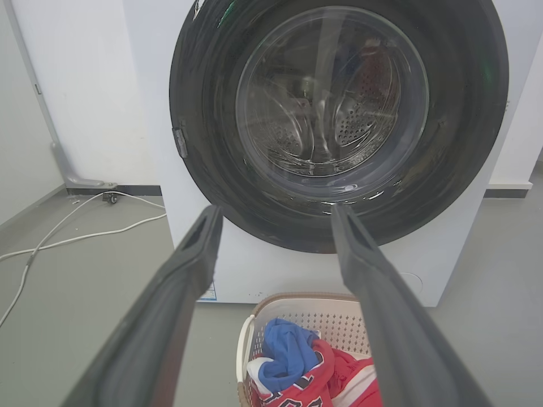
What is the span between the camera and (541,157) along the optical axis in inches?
52.52

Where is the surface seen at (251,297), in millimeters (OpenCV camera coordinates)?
(-47, 227, 675)

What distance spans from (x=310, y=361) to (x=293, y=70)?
1.535ft

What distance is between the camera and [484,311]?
67.2 centimetres

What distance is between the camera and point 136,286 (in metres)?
0.797

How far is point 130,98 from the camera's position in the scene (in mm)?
1035

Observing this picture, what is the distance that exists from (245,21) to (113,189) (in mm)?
1106

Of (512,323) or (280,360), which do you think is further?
(512,323)

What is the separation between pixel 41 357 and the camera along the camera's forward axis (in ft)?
2.039

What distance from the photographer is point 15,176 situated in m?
0.984

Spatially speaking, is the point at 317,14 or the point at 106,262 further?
the point at 106,262

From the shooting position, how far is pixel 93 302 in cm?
75.4

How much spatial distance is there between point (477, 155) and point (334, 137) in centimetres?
22.9

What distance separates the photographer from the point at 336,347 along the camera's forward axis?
1.928ft

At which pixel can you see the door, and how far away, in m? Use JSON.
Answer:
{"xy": [331, 96], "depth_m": 0.467}

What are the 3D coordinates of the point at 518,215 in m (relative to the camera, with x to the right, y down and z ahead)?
(0.974, 0.047, 1.022)

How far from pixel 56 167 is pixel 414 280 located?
1382 millimetres

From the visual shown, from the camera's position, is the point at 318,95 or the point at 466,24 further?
the point at 318,95
